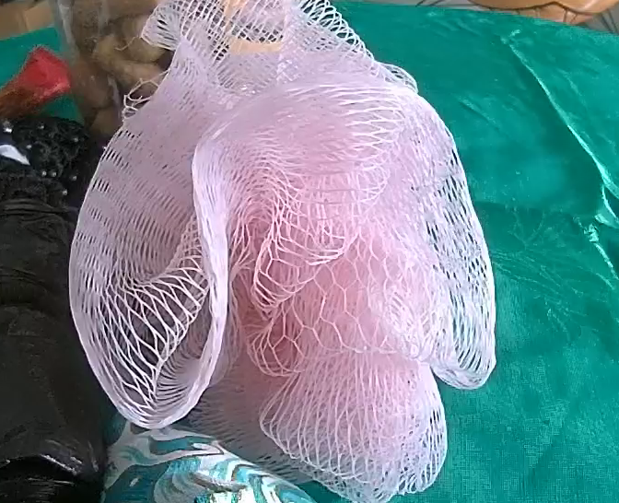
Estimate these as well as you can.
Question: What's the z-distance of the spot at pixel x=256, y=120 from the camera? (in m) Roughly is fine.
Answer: 0.10 m or so.

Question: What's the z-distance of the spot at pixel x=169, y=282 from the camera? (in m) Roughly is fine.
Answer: 0.10 m or so.

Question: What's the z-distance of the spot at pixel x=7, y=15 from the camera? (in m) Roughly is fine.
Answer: 2.49 m or so.

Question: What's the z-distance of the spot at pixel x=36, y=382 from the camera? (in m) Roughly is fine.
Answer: 0.11 m or so.

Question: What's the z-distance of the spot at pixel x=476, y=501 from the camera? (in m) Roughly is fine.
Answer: 0.12 m or so.

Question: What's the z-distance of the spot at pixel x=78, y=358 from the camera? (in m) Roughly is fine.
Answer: 0.12 m or so.

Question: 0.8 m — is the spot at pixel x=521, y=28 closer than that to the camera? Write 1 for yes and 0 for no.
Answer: 1

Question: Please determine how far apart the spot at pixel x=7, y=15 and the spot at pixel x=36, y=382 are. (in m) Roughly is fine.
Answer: About 3.09 m apart.

